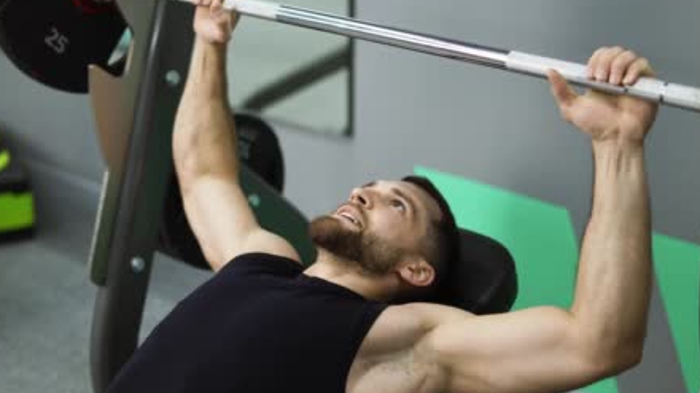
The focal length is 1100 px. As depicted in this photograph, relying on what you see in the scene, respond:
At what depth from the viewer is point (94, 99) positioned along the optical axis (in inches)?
79.2

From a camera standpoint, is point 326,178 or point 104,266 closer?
point 104,266

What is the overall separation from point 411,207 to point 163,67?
60cm

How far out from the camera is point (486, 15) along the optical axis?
2.39 m

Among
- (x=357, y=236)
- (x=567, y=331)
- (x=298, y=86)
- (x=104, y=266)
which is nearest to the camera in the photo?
(x=567, y=331)

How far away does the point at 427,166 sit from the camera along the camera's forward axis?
2.61m

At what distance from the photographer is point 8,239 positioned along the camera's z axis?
345 centimetres

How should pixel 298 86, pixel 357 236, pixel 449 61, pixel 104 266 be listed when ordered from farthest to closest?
pixel 298 86 → pixel 449 61 → pixel 104 266 → pixel 357 236

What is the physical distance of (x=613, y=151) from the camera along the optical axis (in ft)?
4.34

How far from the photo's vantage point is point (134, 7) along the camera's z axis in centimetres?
202

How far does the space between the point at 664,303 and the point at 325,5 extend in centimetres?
369

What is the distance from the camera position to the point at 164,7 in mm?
2015

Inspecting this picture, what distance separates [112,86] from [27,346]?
1047 mm

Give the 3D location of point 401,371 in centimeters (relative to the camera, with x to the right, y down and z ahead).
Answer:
(7, 23, 147)

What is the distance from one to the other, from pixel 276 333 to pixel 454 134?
3.73 ft

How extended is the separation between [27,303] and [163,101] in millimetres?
1233

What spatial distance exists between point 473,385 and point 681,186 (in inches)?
37.7

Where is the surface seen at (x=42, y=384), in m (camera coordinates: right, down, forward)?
(-0.73, 0.45, 2.60)

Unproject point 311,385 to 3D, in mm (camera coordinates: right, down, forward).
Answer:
(-52, 252, 1465)

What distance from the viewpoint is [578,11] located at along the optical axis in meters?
2.25

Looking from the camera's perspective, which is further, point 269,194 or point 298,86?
point 298,86

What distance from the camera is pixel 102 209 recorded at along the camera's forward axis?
2.10m

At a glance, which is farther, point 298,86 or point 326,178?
point 298,86
